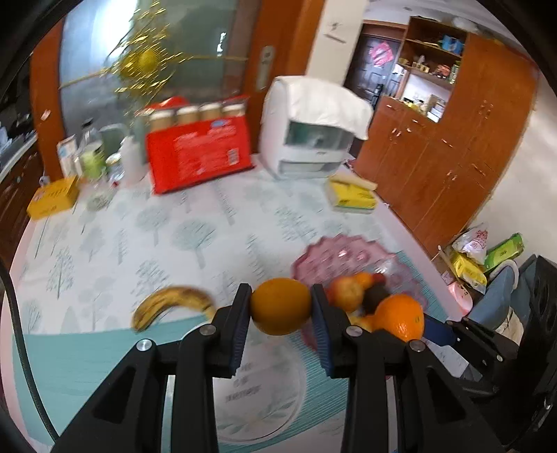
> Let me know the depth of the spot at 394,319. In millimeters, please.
125
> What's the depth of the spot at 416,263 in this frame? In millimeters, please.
488
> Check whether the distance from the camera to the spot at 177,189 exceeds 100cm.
No
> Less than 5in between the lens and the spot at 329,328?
Yes
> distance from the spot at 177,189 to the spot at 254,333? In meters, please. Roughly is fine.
0.40
